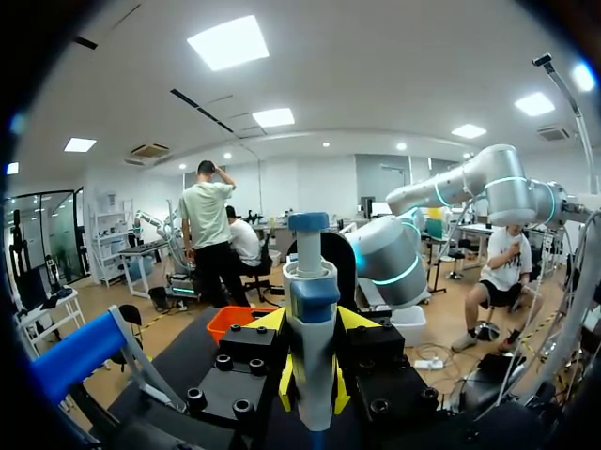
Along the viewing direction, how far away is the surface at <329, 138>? 3.76 m.
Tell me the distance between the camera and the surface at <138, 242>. 3.50 m.
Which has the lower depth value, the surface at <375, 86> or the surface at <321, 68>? The surface at <321, 68>.
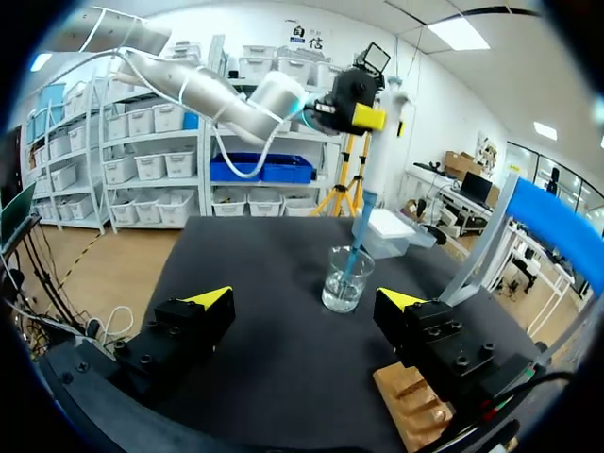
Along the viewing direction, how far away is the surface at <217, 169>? 1.45 m.
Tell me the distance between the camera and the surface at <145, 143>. 1.53 m.
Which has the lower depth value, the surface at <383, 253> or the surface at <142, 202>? The surface at <383, 253>.
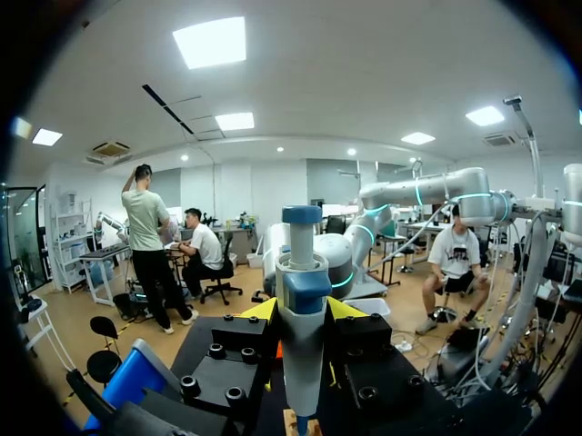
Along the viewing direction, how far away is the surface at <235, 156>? 4.53 m.
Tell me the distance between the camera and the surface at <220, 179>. 4.96 m.
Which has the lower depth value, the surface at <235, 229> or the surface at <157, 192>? The surface at <235, 229>.
